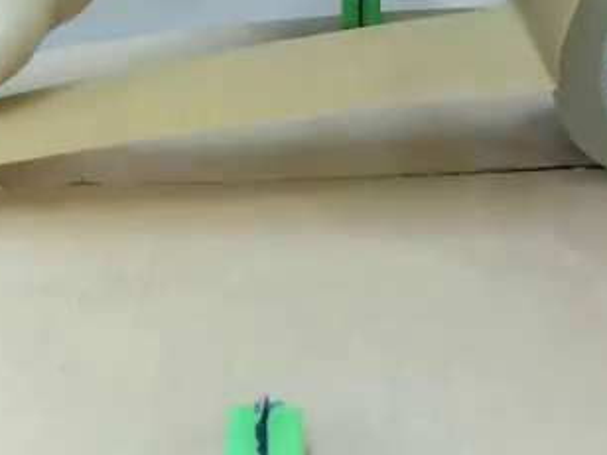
Prompt: What's the depth to the spot at (606, 341)? (in millimeters) Digits only.
Response: 182

Prompt: What's the depth to the spot at (282, 292)? (in millimeters) Digits only.
Response: 202

Prompt: What's the depth to the spot at (99, 255)? (in millimeters) Digits only.
Response: 221

